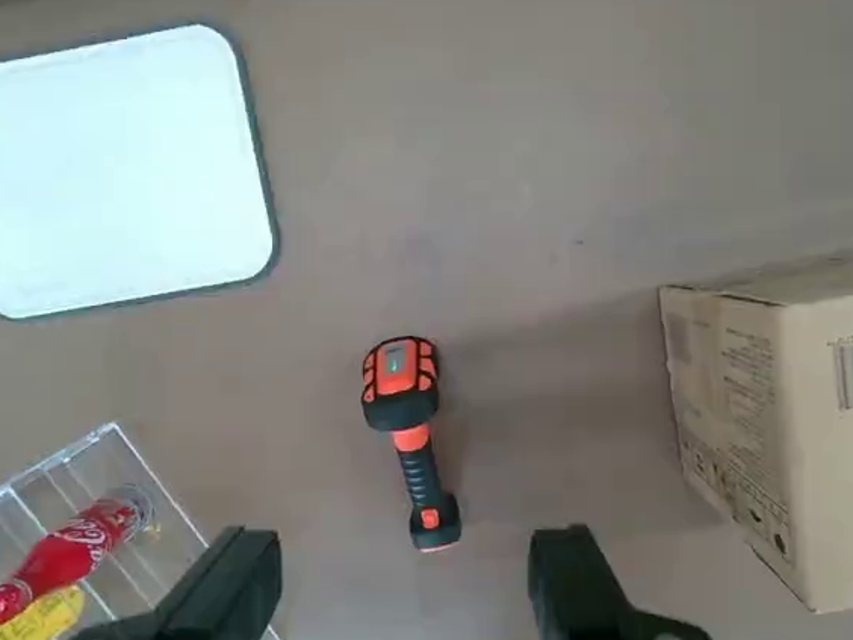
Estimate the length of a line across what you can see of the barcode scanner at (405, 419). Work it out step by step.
Physical span ≈ 20.6 cm
Endpoints: (394, 338), (423, 550)
Apparent span = √((423 − 394)² + (550 − 338)²) = 214 px
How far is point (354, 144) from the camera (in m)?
0.557
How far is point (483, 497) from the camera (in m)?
0.613
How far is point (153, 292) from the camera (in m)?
0.587
